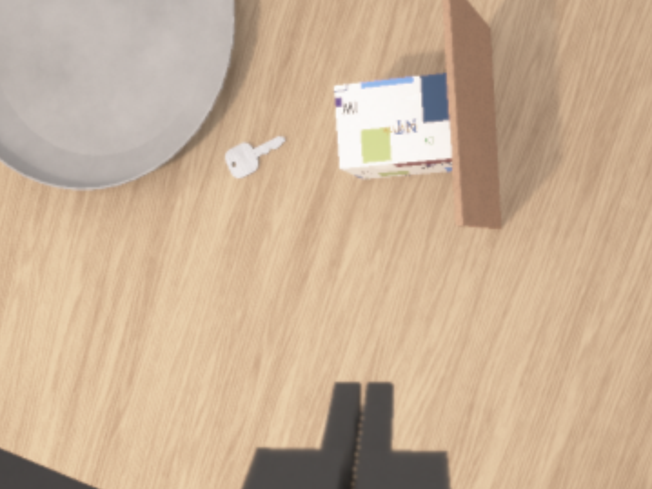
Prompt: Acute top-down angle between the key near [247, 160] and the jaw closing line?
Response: 25°.

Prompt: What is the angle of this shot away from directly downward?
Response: 16°.

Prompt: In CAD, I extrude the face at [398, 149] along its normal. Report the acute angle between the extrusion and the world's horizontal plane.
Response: 90°.

